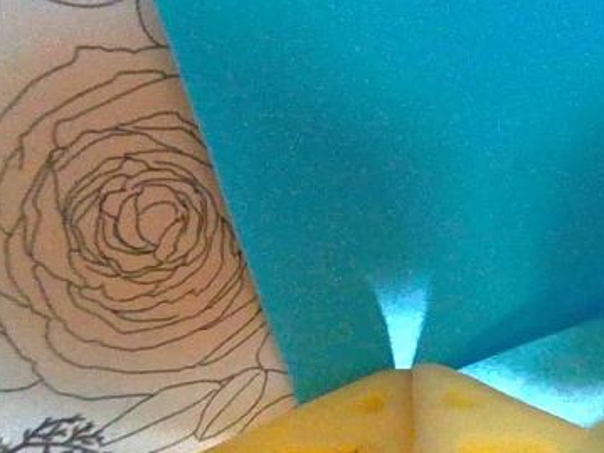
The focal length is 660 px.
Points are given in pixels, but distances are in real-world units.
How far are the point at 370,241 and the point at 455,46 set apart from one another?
1.08 inches

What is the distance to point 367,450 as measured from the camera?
0.237 feet

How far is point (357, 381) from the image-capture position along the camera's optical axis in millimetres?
89

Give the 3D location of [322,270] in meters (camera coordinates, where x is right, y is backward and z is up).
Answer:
(0.003, -0.084, -0.005)

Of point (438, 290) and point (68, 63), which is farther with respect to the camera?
point (438, 290)

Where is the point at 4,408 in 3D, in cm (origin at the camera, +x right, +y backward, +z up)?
(-3.1, -7.8, -1.9)

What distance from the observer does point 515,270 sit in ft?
0.316

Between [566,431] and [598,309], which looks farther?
[598,309]

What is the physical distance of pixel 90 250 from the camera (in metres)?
0.075

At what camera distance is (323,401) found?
0.084m

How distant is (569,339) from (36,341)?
0.257 feet

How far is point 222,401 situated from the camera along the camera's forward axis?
0.086 metres

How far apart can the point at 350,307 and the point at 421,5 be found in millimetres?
40

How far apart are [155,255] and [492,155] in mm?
46

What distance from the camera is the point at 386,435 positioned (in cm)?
7.4

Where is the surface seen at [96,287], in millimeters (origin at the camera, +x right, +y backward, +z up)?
(-22, -77, -6)

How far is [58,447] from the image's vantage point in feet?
0.267

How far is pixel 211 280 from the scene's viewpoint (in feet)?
0.265

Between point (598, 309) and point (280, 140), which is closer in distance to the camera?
point (280, 140)

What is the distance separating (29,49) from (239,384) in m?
0.046
